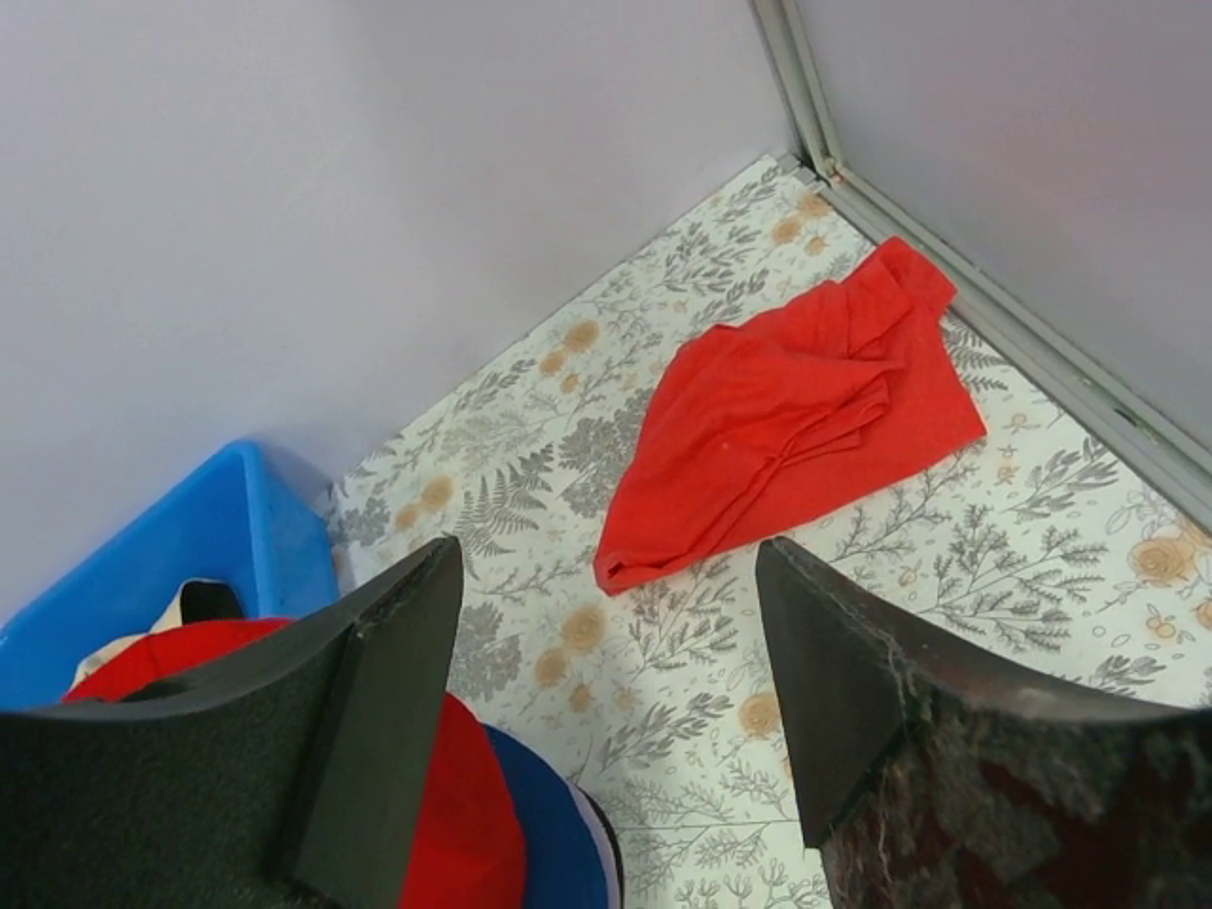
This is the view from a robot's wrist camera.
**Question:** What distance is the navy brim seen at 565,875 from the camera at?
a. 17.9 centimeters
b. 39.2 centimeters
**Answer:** b.

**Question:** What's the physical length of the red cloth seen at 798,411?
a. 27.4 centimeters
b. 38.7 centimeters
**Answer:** a.

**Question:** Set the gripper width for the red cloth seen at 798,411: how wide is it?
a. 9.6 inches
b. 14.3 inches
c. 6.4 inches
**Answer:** c.

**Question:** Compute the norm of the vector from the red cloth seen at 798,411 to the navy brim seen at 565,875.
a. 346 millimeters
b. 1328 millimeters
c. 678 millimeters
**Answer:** a.

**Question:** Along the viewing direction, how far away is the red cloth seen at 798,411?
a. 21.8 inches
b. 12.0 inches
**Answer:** a.

